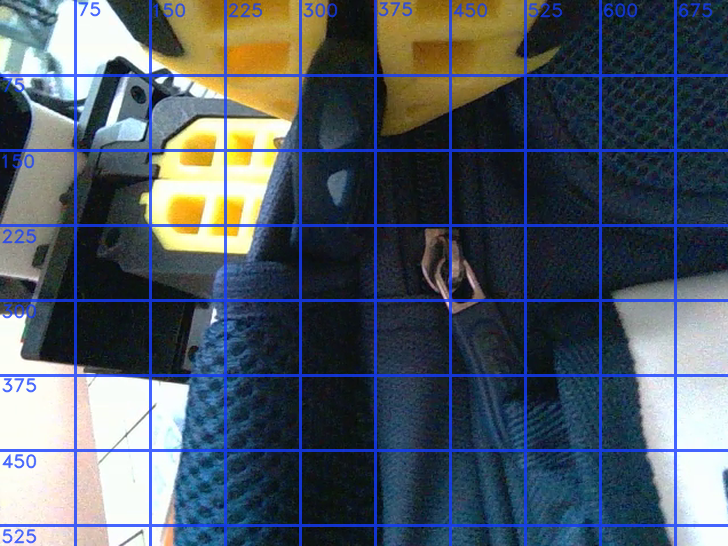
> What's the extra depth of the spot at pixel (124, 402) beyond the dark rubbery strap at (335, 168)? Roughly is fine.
around 0.44 metres
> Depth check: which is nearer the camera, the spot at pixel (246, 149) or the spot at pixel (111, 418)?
the spot at pixel (246, 149)
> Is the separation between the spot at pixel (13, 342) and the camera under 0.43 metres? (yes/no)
no
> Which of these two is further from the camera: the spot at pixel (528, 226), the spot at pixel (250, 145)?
the spot at pixel (250, 145)
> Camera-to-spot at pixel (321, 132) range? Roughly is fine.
around 0.07 metres
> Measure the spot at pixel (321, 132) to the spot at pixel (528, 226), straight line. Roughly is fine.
around 0.05 metres
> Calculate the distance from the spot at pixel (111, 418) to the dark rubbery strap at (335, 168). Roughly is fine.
around 0.57 metres
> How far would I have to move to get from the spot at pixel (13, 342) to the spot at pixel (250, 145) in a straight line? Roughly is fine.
around 0.67 metres
